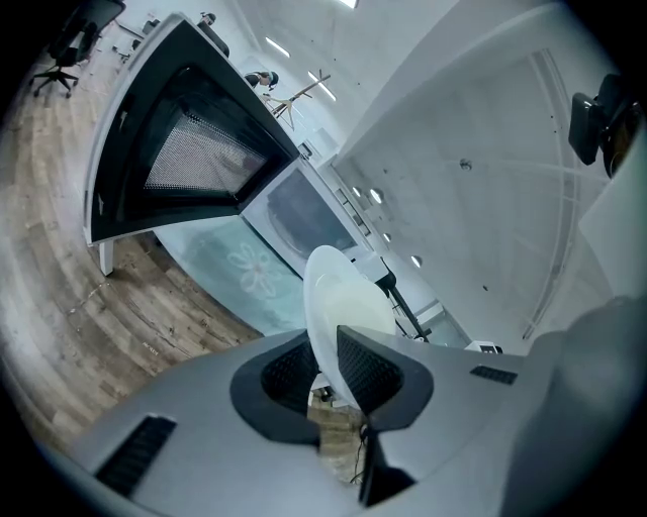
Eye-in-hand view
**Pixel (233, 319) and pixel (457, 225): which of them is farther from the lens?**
Pixel (457, 225) is the farther one.

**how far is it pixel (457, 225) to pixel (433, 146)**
Best guess: 1.63 m.

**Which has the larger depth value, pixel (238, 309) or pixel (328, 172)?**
That's pixel (328, 172).

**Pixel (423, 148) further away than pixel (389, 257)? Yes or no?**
no

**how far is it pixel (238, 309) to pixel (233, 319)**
They're about 0.78 m apart.

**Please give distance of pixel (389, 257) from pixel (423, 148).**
That's roughly 4.48 m.

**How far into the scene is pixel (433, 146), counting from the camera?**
1.87 m from the camera.

